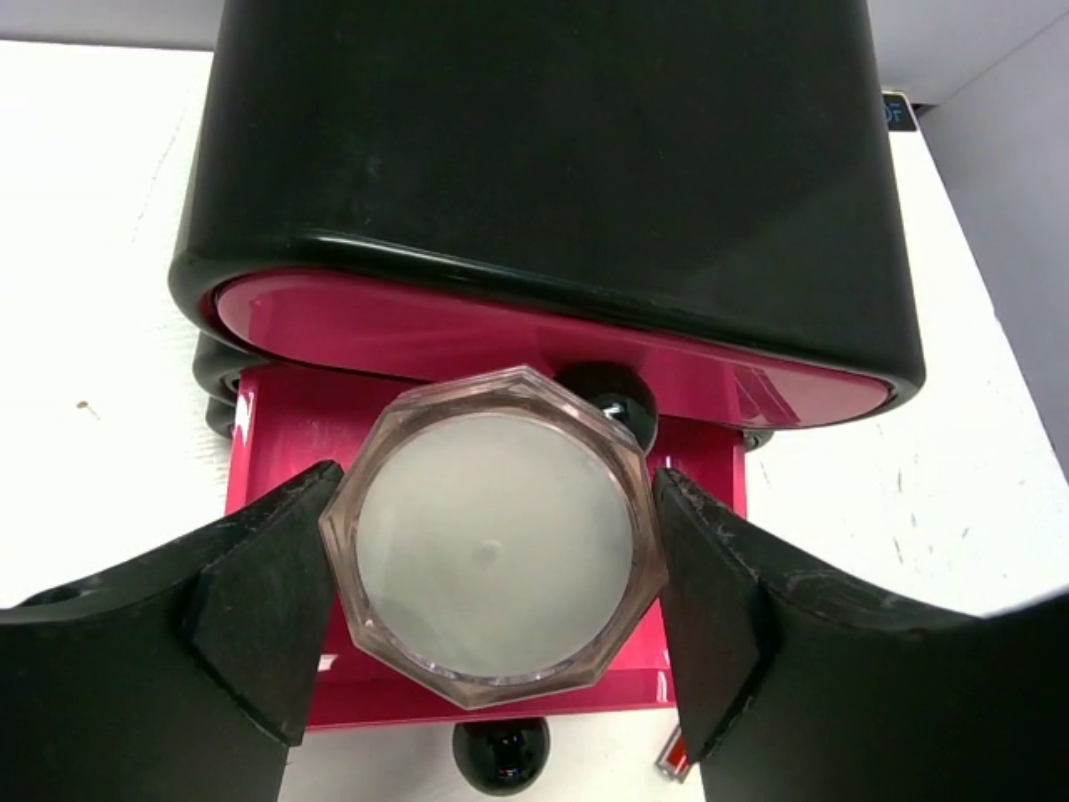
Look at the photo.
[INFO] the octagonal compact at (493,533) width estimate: 6.2 cm
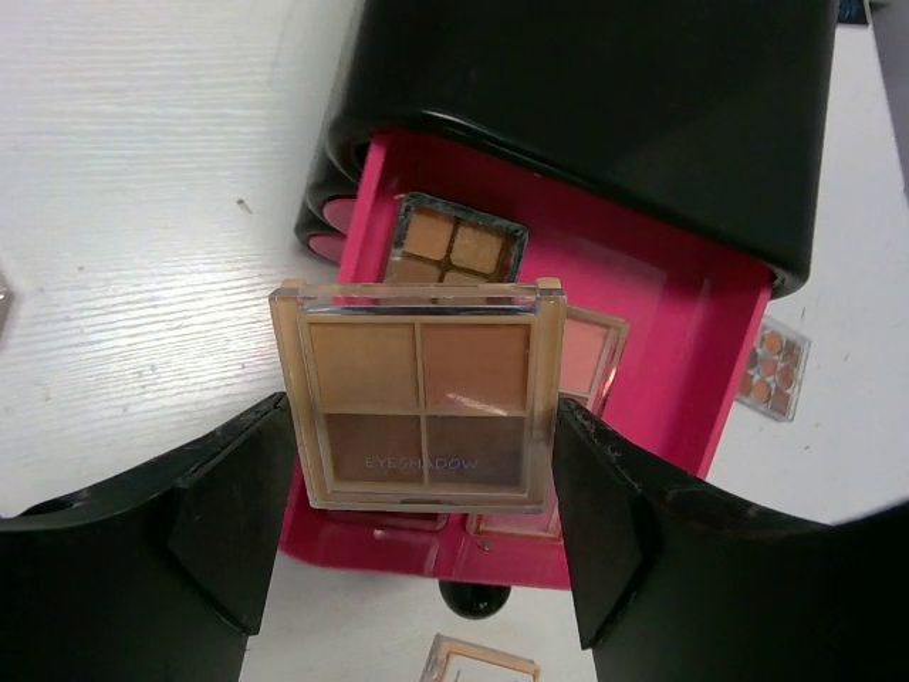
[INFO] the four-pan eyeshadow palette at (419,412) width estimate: 6.4 cm
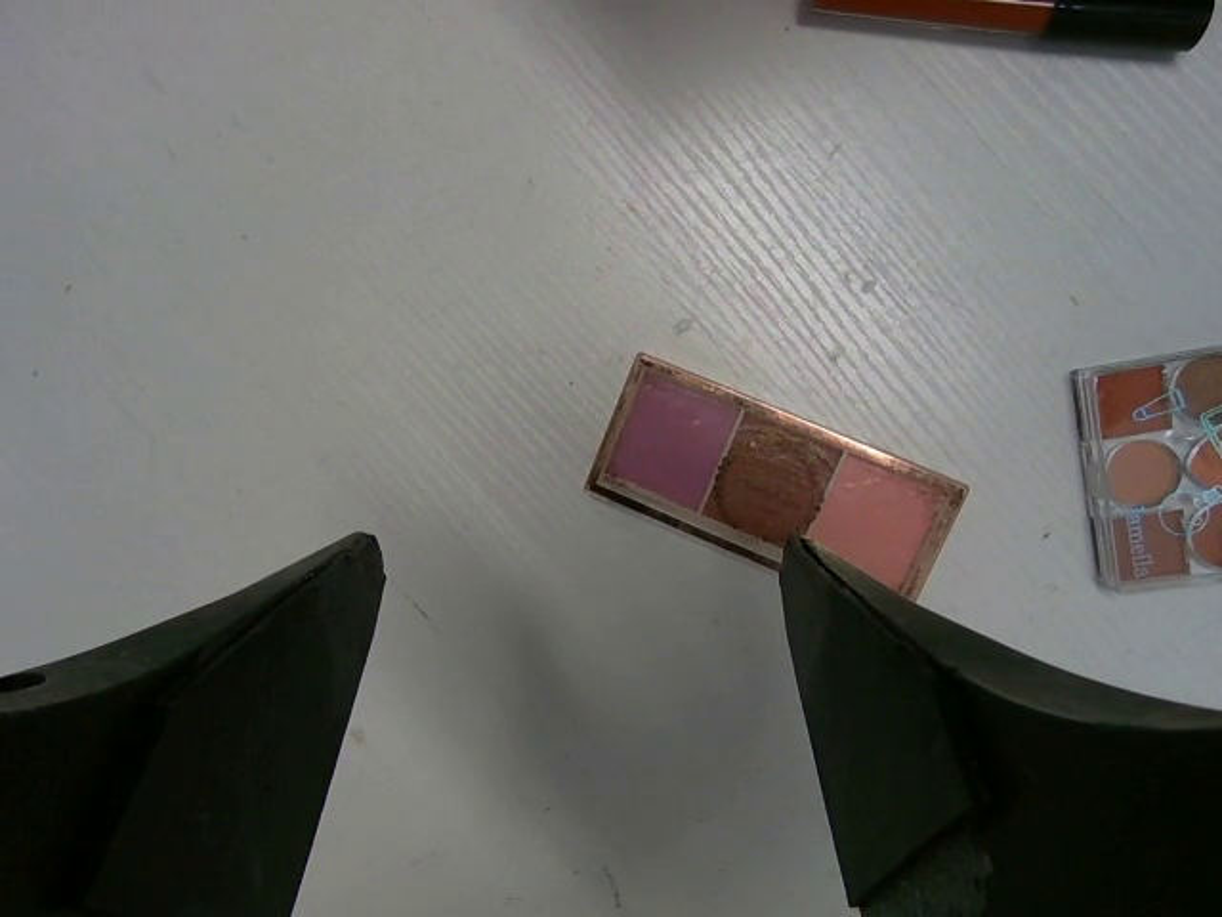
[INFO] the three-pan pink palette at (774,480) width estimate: 4.5 cm
